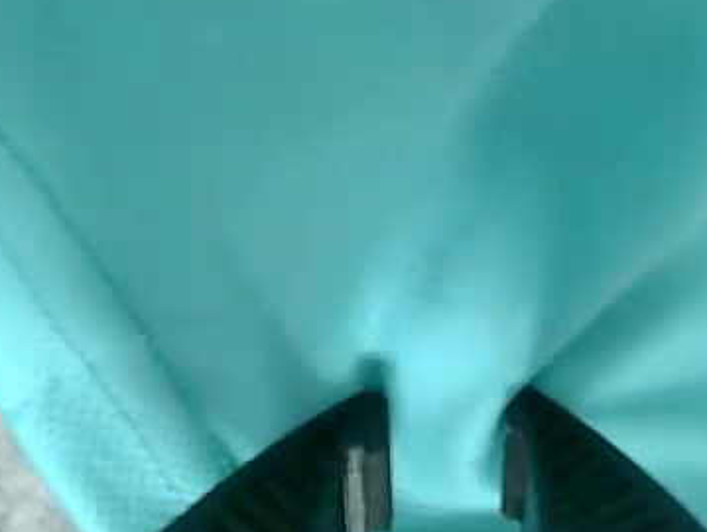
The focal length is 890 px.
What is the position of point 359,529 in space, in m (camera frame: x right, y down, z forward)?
(0.001, 0.035, 0.119)

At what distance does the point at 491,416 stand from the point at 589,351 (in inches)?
0.64

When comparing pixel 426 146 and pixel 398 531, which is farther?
pixel 398 531

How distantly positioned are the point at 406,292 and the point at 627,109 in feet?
0.12

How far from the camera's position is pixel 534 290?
11.4cm

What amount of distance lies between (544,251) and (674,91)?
25 millimetres

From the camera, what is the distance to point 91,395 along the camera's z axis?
0.382 feet

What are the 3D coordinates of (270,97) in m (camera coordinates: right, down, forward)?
(-0.009, -0.019, 0.102)

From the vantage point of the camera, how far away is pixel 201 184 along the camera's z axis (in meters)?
0.11

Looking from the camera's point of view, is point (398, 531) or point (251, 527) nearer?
point (251, 527)

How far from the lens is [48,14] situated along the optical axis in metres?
0.10

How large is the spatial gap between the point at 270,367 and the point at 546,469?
0.04m

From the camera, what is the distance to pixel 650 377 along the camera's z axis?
0.12 m

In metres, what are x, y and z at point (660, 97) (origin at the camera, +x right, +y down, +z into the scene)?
(0.037, -0.020, 0.103)

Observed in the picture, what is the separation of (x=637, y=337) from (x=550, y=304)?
0.01 meters

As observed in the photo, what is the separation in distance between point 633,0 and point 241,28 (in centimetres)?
4.4

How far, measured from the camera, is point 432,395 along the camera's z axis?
4.78 inches

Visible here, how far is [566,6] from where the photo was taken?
9.8 cm

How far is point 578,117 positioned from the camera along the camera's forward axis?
4.12 inches

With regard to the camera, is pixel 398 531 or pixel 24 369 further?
pixel 398 531

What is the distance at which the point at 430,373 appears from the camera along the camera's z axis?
120 mm
